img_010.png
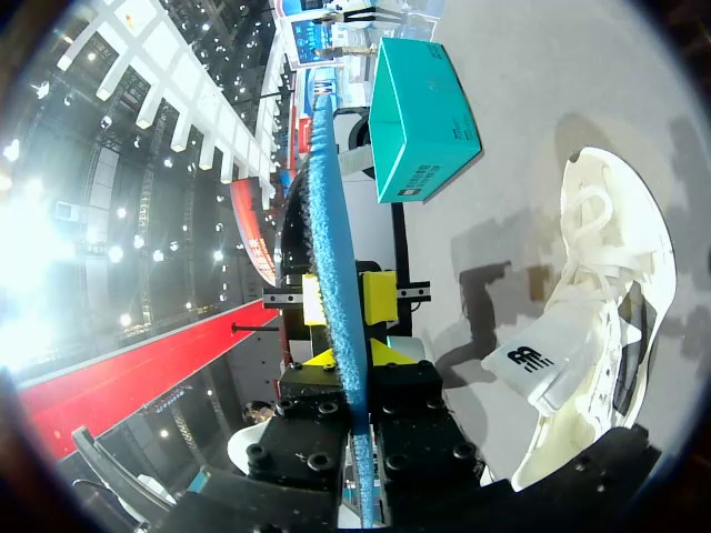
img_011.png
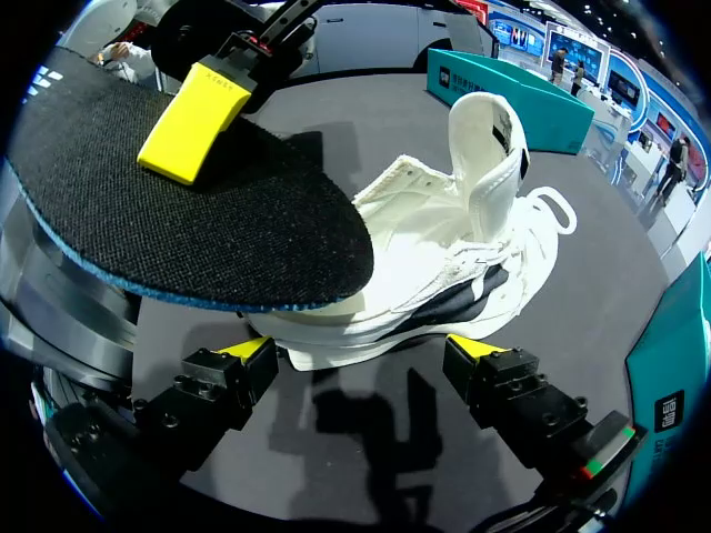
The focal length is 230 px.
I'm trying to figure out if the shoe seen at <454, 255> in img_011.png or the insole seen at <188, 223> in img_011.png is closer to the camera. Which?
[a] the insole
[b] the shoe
[a]
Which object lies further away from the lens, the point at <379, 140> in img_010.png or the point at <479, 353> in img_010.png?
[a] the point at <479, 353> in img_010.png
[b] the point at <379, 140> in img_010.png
[b]
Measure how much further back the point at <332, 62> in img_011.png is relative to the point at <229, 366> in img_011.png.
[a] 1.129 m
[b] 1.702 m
[b]
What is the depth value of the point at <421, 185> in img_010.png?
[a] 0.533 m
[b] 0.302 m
[a]
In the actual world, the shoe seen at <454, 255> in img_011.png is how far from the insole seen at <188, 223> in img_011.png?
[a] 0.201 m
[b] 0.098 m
[b]
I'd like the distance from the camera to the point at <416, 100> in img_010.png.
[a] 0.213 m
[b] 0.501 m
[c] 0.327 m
[c]
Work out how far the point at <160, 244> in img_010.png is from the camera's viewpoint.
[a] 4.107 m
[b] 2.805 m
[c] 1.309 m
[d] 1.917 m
[a]
